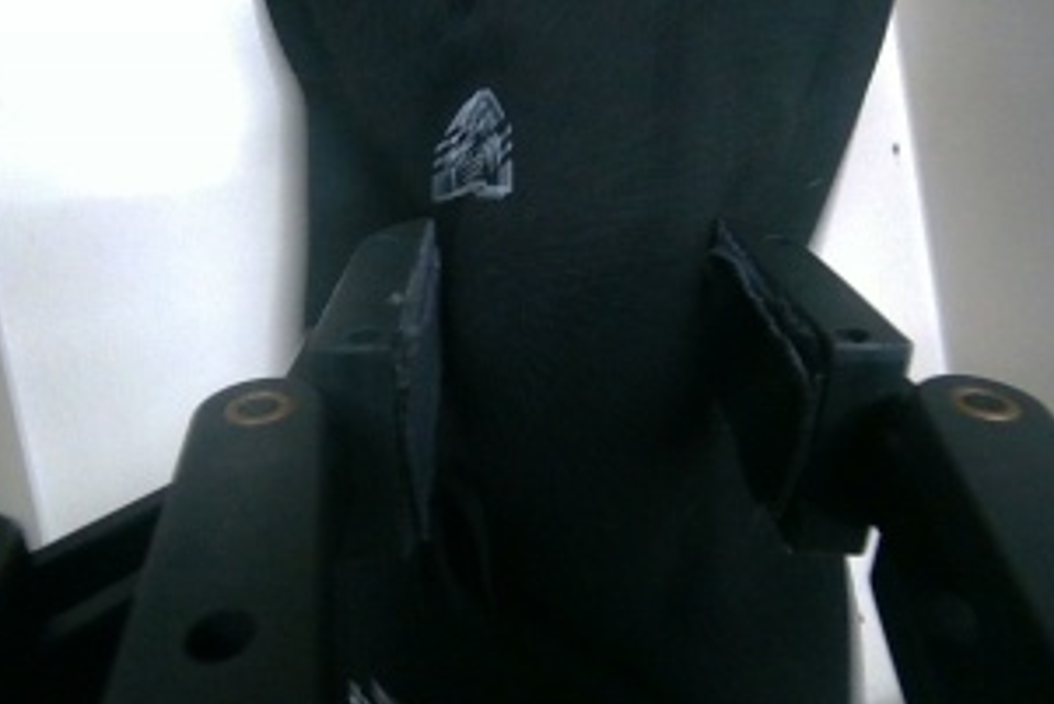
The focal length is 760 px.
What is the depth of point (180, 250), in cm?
13.5
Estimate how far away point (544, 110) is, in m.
0.114
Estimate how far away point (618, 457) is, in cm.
10.9
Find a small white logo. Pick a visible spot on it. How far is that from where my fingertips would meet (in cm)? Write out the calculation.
Where the fingertips would meet: at (589, 315), depth ~ 11.2 cm
Small white logo: at (474, 166), depth ~ 11.2 cm
Ahead = object depth - fingertip depth = 11.2 - 11.2 = 0.0 cm
Right of the fingertips ~ -1.7 cm
Down from the fingertips ~ -2.2 cm
Straight-line distance = sqrt(ahead**2 + right**2 + down**2) = sqrt(0.0**2 + (-1.7)**2 + (-2.2)**2) = 2.8 cm
